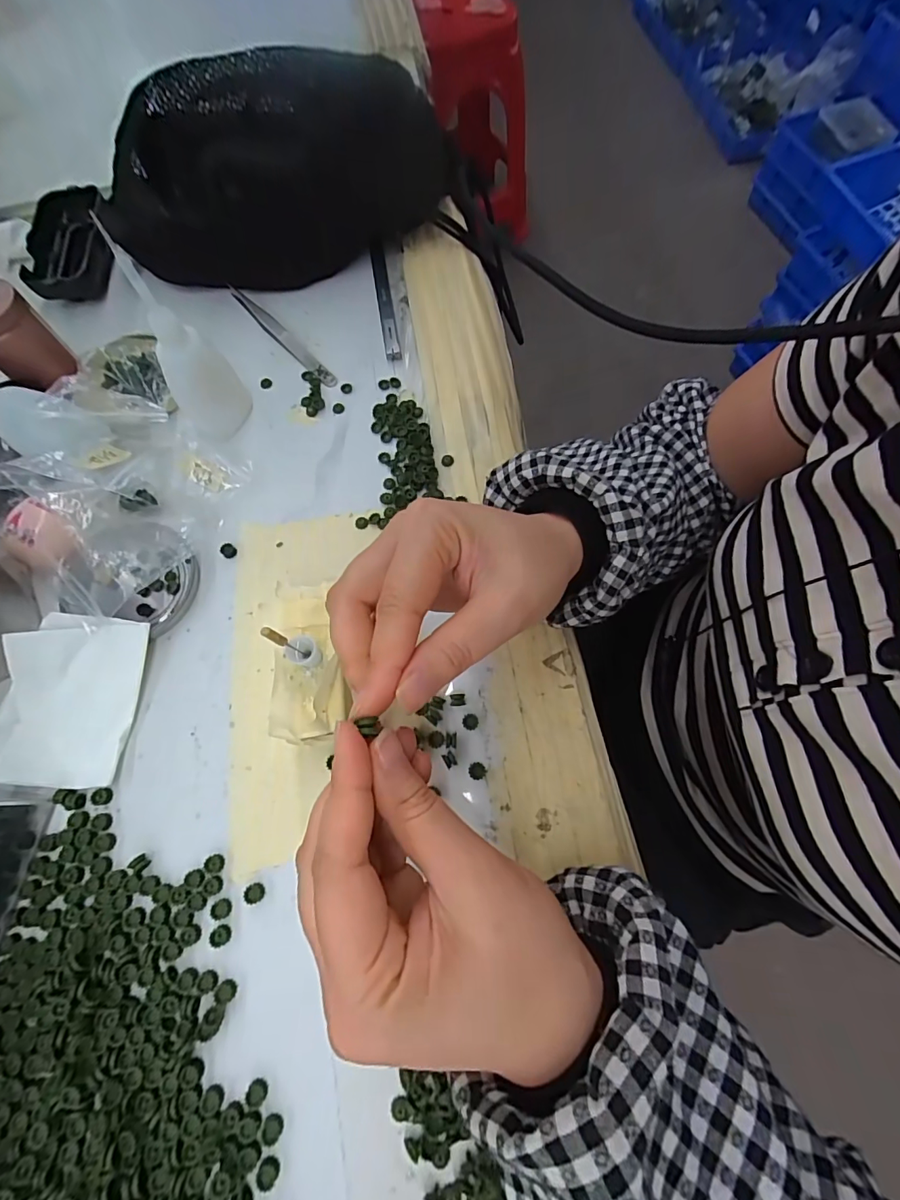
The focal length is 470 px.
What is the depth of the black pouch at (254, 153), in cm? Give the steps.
Edges: (112, 168), (447, 168)
Real size across the view ≈ 24.3 cm
Apparent size = 447 - 112 = 335 px
Depth = focal length * real size / apparent size = 470 * 24.3 / 335 = 34.1 cm
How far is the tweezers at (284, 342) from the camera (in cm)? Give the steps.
Edges: (229, 287), (336, 385)
Real size across the view ≈ 11.0 cm
Apparent size = sqrt((336 - 229)^2 + (385 - 287)^2) = 145 px
Depth = focal length * real size / apparent size = 470 * 11.0 / 145 = 35.7 cm
